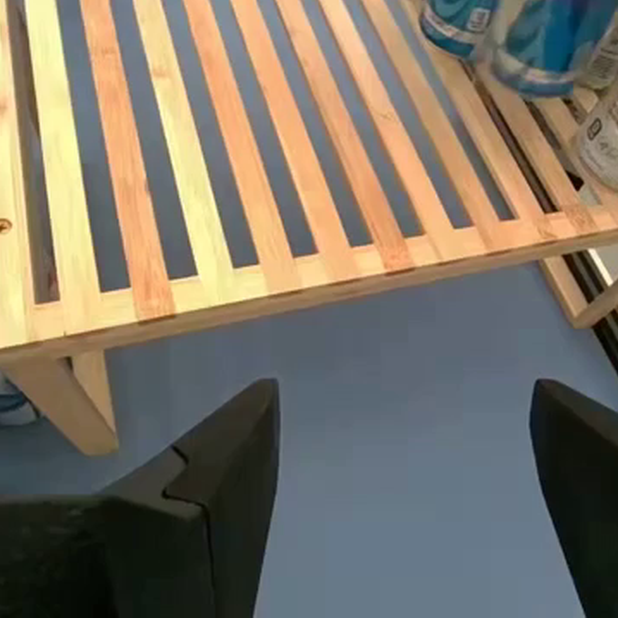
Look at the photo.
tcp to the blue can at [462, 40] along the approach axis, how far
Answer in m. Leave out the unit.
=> 0.26
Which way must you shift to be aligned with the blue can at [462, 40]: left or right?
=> right
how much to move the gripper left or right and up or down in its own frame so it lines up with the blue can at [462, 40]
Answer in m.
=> 0.05 right, then 0.09 up
